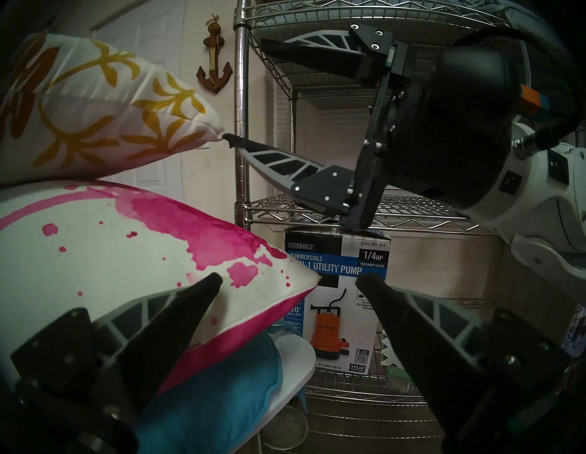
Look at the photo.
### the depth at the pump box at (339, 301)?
About 44.4 centimeters.

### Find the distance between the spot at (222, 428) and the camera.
Somewhere near 15.0 centimeters.

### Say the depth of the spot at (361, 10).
Roughly 32.4 centimeters.

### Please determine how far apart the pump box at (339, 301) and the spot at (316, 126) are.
Around 74.2 centimeters, point to point.

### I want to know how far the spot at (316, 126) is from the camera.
Roughly 91.6 centimeters from the viewpoint.

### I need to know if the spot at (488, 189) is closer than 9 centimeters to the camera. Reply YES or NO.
NO

